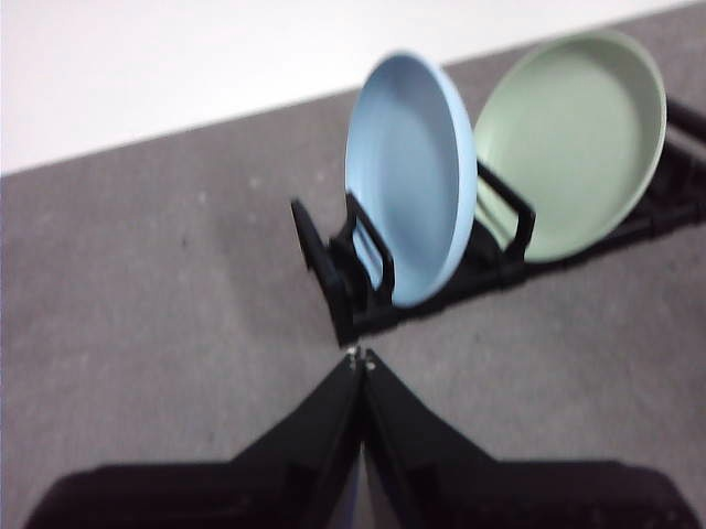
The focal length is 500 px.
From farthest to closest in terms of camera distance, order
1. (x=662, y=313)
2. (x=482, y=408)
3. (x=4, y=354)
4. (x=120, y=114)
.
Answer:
1. (x=120, y=114)
2. (x=4, y=354)
3. (x=662, y=313)
4. (x=482, y=408)

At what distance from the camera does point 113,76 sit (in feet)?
2.209

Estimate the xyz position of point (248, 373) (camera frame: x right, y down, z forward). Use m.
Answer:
(-0.092, 0.088, 0.411)

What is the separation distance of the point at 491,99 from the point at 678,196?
19.8 cm

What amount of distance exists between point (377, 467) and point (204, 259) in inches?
17.96

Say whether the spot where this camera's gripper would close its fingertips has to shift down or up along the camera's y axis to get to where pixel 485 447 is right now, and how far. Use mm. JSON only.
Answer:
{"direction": "down", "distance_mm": 98}

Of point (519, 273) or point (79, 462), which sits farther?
point (519, 273)

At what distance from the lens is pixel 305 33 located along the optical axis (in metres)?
0.721

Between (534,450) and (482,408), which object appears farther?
(482,408)

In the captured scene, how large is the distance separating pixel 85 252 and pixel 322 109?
1.235ft

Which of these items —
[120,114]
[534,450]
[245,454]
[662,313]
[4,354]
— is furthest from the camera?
[120,114]

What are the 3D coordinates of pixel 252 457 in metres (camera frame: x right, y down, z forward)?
(-0.017, 0.031, 0.080)

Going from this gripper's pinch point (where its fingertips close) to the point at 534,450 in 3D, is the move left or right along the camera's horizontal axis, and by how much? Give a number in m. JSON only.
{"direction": "right", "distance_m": 0.116}

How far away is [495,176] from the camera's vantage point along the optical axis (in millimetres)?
448

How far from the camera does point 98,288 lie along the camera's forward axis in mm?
507

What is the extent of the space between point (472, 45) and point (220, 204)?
502mm

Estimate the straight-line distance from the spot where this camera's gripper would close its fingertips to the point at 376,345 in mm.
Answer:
288

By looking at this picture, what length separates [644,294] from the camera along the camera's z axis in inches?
16.60

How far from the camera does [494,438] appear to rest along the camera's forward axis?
0.347 metres

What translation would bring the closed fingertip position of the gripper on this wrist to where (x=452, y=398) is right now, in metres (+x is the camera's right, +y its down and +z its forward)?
(0.068, 0.072, 0.240)

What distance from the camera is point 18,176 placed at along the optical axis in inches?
27.32

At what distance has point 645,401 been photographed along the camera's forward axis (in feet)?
1.153

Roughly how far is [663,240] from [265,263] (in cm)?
37.8

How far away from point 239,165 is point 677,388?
0.527 meters

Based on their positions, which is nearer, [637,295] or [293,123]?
[637,295]

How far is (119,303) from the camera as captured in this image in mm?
488

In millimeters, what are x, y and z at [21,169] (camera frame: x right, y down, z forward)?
(-478, -135, 707)
